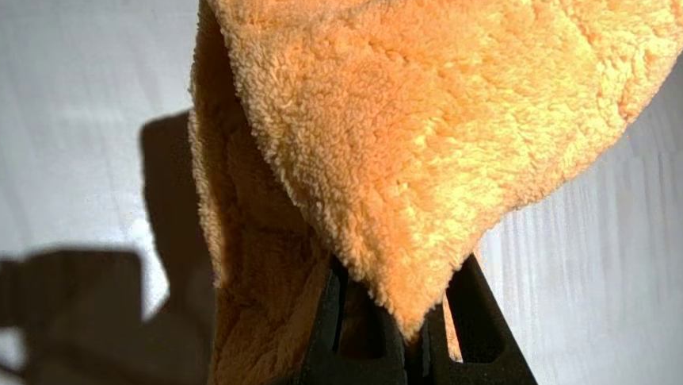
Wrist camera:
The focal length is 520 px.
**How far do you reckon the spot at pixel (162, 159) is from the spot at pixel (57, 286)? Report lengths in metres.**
Best guess: 0.086 m.

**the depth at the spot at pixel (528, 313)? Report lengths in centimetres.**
About 37.5 cm from the camera.

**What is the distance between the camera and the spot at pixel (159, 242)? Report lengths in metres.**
Close to 0.286 m.

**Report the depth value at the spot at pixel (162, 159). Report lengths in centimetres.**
29.3 cm or so.

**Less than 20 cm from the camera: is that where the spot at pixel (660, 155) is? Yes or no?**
No.

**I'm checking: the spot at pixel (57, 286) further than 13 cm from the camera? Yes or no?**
Yes.

